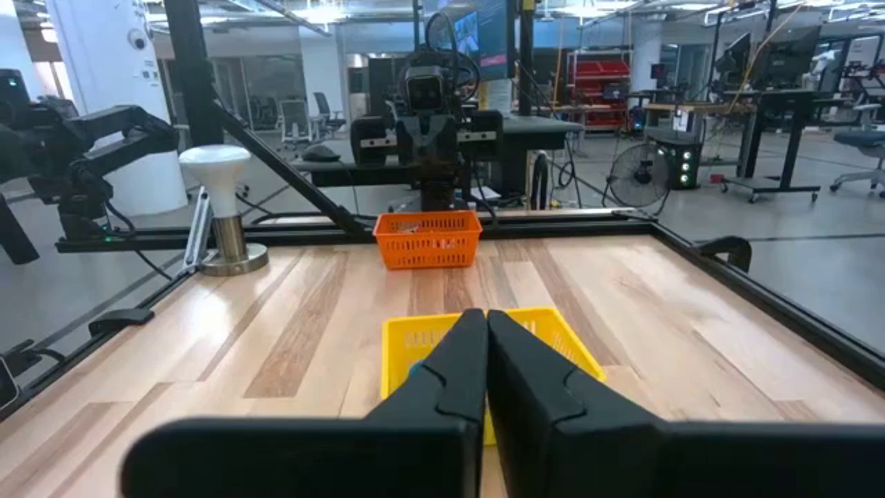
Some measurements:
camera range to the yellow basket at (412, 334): 39.1 cm
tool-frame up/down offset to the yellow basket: down by 14.9 cm
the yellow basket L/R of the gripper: left
